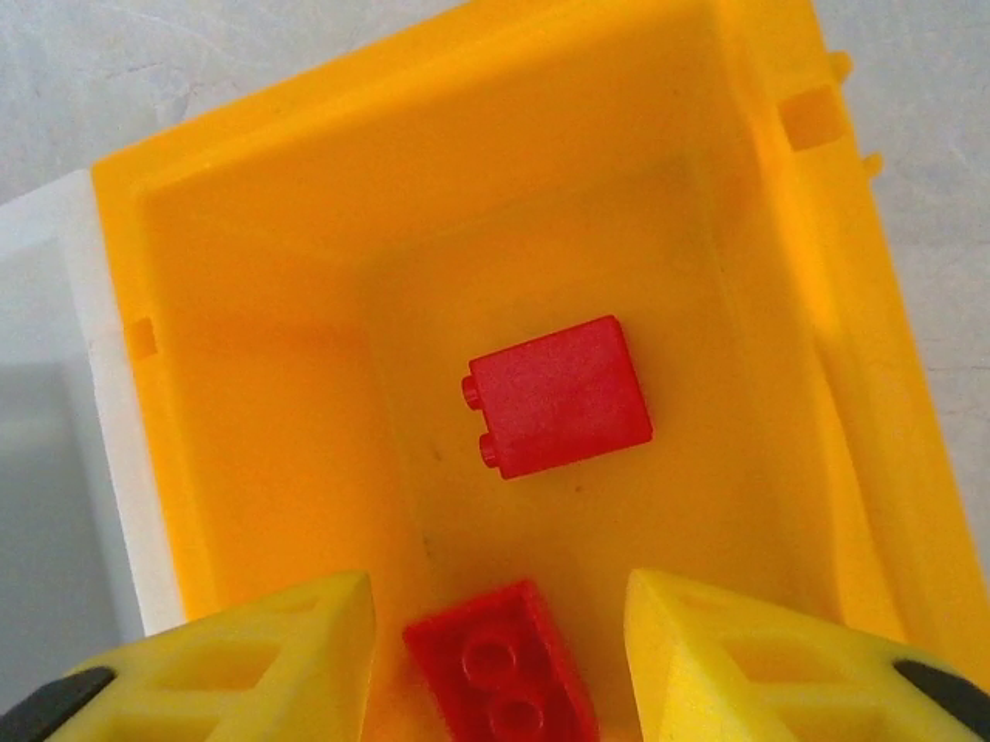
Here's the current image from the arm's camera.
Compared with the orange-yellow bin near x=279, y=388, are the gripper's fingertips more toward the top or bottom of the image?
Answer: Bottom.
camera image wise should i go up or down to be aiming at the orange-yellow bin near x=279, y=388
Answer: Up.
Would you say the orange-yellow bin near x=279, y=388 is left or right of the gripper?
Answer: Left.
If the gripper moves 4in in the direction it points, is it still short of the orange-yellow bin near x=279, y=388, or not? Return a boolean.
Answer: False
